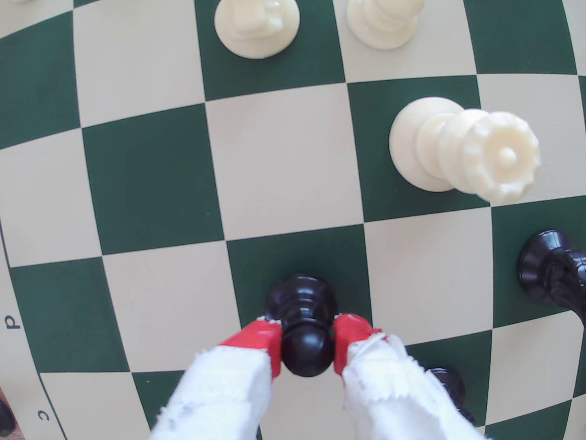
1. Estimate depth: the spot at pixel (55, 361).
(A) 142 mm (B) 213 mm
A
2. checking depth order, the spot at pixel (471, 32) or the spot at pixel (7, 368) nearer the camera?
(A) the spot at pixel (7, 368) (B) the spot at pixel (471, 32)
B
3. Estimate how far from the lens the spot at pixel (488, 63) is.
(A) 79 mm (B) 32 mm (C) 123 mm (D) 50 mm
C
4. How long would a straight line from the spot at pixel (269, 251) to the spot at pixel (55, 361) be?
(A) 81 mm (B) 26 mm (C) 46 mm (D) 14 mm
A
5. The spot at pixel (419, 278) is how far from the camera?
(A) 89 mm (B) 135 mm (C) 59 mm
B
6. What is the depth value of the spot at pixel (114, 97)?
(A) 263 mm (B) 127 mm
B
